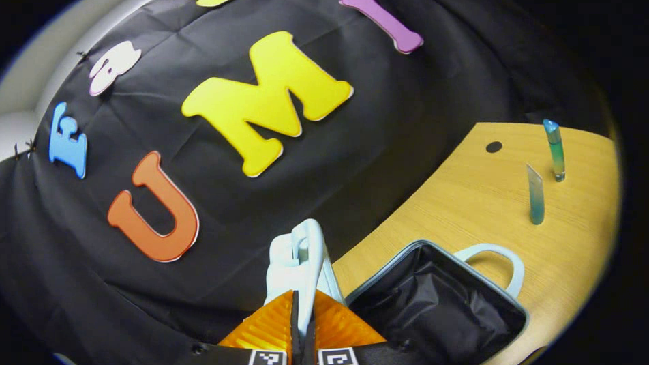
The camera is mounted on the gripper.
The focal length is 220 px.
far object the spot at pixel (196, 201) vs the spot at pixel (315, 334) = spot at pixel (196, 201)
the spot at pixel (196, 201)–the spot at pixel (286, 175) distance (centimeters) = 23.3
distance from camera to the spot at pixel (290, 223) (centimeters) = 50.5
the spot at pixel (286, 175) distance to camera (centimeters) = 48.5
